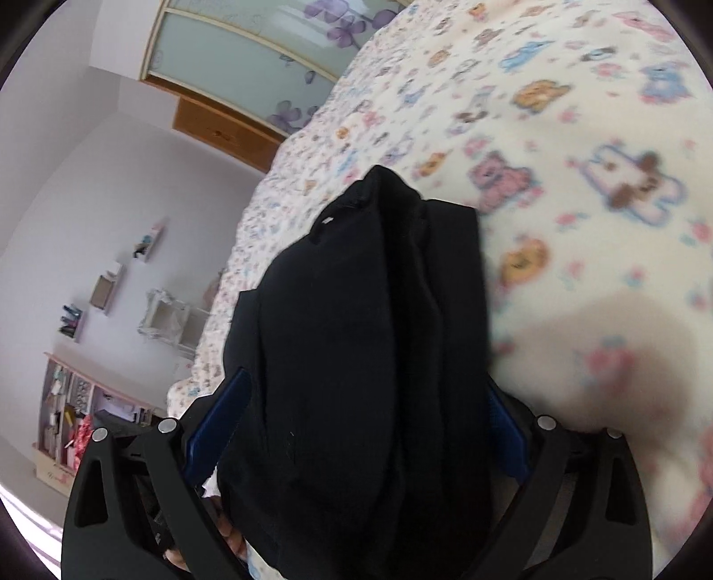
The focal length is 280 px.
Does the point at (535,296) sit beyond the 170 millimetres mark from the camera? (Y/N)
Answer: N.
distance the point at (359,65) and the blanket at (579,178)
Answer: About 1058 millimetres.
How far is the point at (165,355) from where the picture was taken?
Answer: About 1946 millimetres.
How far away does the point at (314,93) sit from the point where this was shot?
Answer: About 1773 millimetres.
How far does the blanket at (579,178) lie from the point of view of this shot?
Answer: About 74 millimetres.
